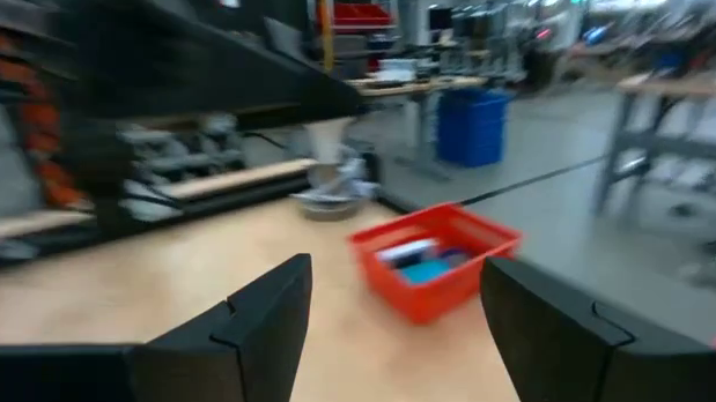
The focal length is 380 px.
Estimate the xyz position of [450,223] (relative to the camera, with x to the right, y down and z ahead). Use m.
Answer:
(0.113, 0.028, 0.458)

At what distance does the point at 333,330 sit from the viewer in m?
0.346

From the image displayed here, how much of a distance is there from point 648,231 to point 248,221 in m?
2.603

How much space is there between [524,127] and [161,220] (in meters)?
3.914

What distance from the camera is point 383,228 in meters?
0.420

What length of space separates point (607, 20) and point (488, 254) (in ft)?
9.260

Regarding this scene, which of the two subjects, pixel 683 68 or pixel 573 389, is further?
pixel 683 68

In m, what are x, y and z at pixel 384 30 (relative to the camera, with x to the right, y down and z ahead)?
(0.213, -1.364, 3.003)

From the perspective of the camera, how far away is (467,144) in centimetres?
301.2

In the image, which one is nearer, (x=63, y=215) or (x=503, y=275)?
(x=503, y=275)

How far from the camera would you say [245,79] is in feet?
0.411

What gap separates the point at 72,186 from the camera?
0.482 meters

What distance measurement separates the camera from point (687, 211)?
248.9 cm

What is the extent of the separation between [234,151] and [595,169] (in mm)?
2917

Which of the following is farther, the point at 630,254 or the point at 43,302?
the point at 630,254

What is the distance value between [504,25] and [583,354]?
336.1cm

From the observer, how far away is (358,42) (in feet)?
8.880

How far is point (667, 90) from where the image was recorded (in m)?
1.118

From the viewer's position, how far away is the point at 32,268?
1.497ft

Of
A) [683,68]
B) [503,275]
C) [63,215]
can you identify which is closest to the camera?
[503,275]

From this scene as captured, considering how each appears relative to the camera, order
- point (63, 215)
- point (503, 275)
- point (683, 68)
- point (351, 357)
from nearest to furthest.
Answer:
point (503, 275) < point (351, 357) < point (63, 215) < point (683, 68)

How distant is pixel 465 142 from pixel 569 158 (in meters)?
1.047

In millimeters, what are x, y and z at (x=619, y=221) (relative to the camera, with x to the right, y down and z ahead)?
(1695, 131, 2410)
